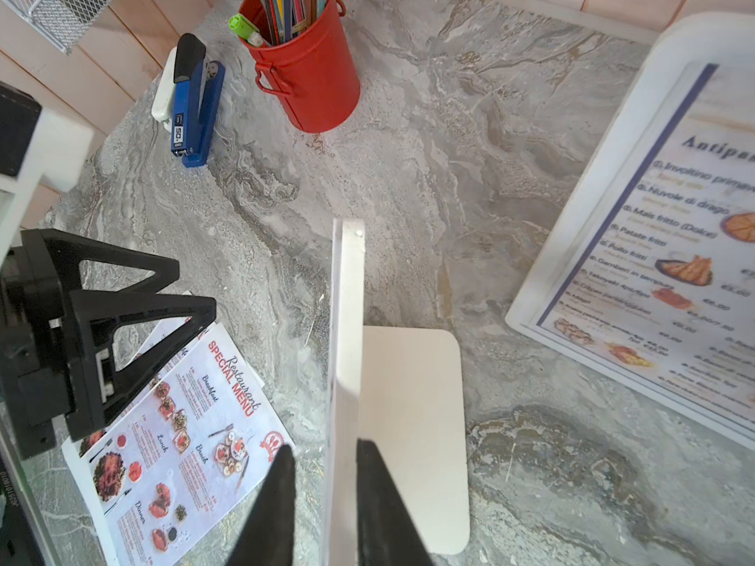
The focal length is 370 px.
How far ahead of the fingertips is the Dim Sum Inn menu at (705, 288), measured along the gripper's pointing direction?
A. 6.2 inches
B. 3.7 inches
B
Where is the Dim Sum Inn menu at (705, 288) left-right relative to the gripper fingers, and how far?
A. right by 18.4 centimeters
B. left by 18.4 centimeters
A
